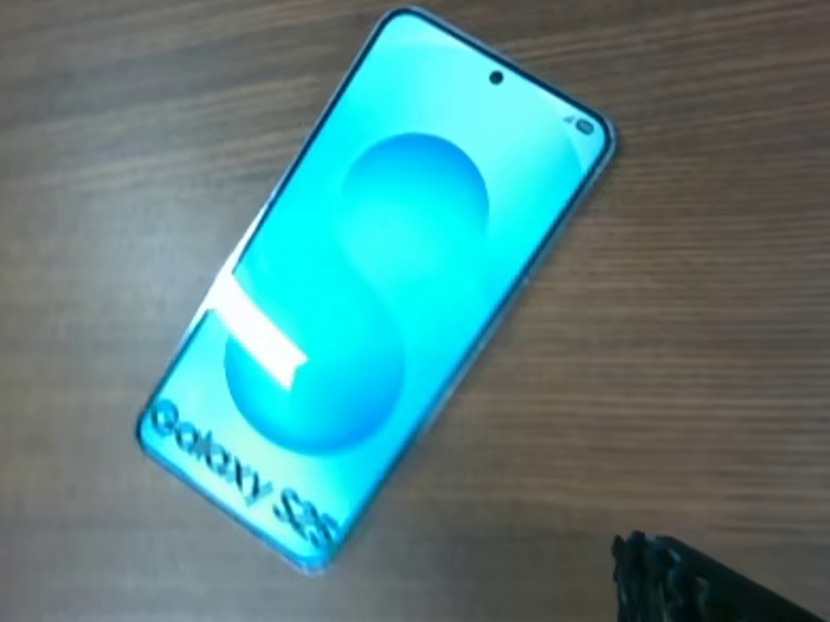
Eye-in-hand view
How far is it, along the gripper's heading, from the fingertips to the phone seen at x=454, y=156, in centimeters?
11.5 centimeters
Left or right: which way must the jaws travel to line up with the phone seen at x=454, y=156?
right
